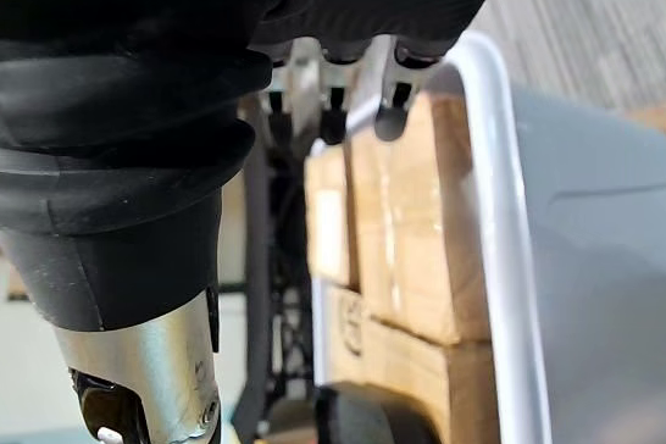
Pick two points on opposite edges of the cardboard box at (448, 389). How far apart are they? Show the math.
True span: about 9.4 cm
Edge pixels: (386, 389), (494, 389)
Span in pixels = 494 - 386 = 108 px
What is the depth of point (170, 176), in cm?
5.6
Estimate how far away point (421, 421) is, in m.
0.301
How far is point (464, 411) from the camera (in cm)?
28.5
